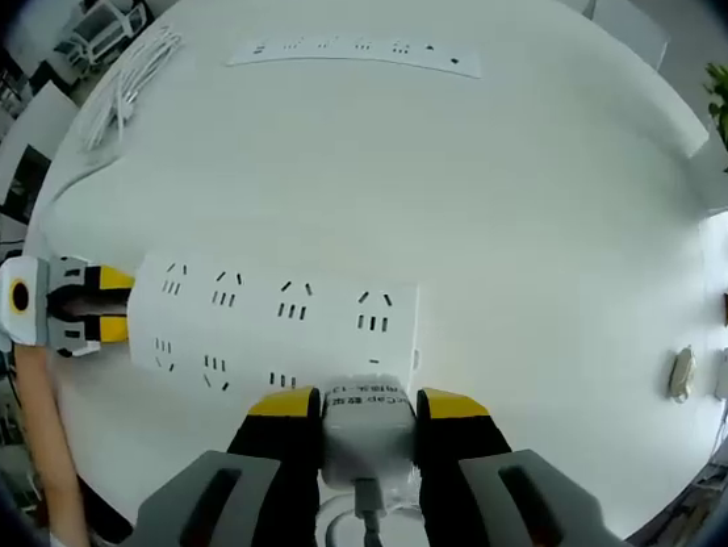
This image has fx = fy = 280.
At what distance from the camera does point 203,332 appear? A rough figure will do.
0.15 m
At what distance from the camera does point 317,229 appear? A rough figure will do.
0.19 m
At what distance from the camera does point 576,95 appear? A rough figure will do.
0.23 m
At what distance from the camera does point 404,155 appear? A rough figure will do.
0.21 m
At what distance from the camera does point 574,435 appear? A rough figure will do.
0.16 m
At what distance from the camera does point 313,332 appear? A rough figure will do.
0.15 m
